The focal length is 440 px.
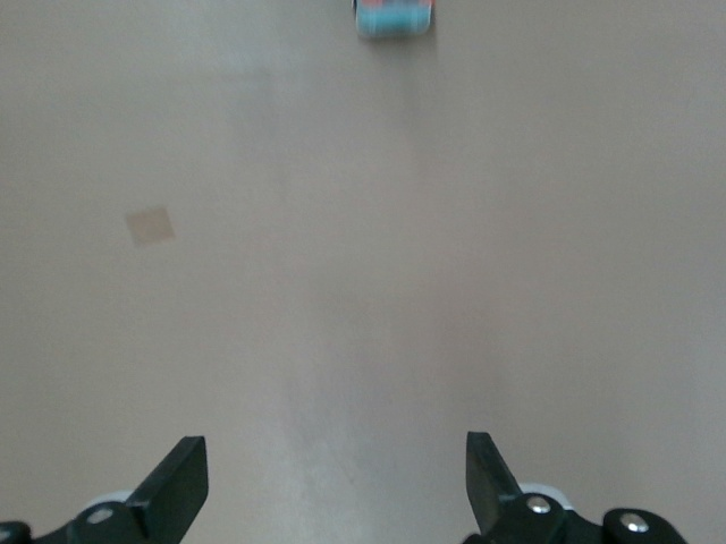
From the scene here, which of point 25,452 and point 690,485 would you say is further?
point 690,485

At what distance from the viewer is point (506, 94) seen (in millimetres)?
326

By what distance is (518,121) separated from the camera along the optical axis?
12.97 inches

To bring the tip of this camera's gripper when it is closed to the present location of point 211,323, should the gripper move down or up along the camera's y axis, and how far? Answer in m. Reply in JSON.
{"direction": "up", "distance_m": 0.027}

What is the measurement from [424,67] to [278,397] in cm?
27.3

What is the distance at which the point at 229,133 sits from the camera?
1.029 ft

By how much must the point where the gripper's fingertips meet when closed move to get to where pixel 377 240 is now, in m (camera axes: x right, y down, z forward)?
(0.018, -0.090, 0.169)

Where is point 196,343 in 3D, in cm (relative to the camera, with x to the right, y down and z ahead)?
(-12.9, 5.1, 33.4)

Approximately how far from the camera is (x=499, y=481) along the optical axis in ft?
0.382

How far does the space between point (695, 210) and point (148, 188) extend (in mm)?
425

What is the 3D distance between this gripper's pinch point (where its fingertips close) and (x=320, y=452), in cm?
20.8

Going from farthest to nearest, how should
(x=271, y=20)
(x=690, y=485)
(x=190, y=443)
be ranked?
(x=690, y=485) → (x=271, y=20) → (x=190, y=443)

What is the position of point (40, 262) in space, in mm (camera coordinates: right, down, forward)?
(-236, -11, 315)

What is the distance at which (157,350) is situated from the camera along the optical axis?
33.2 cm

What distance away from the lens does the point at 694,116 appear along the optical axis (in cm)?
34.0

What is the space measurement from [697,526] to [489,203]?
1.155 ft

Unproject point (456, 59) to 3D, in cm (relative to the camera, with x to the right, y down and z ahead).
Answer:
(6.6, -15.9, 31.9)

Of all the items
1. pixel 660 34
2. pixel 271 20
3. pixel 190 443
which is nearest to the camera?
pixel 190 443

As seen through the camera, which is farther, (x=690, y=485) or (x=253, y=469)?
(x=690, y=485)

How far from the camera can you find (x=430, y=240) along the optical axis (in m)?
0.337

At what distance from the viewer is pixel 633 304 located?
1.177 feet

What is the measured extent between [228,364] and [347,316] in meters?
0.099

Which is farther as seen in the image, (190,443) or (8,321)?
(8,321)

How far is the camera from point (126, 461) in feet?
1.122

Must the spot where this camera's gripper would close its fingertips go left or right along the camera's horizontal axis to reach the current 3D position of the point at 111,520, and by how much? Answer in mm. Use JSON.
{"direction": "left", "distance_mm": 49}

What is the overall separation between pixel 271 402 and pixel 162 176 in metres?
0.189

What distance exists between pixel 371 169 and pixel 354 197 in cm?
2.4
